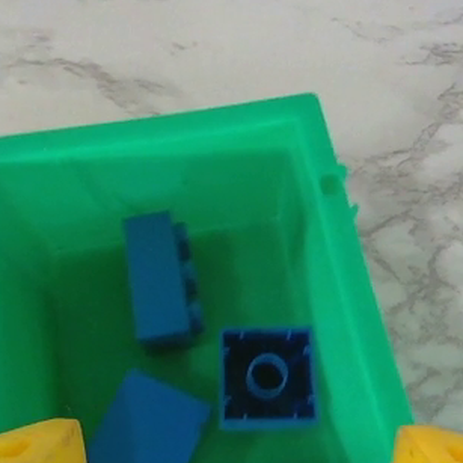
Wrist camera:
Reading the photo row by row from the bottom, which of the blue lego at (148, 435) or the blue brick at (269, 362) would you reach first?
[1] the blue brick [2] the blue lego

[2]

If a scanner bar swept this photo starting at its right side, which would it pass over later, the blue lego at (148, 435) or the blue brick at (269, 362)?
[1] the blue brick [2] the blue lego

[2]

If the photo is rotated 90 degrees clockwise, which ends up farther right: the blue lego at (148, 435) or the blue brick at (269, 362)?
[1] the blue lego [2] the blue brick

[2]

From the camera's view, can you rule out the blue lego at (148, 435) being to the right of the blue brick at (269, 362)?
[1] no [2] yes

[2]

